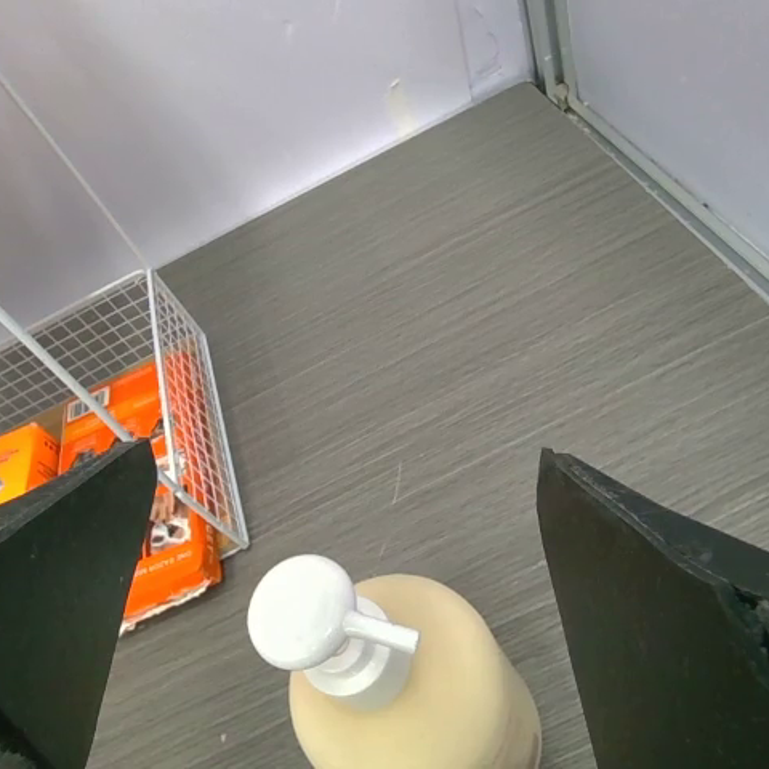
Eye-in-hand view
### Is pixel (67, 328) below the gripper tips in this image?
no

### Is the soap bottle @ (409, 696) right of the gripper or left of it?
right

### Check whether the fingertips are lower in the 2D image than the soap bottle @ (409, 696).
no

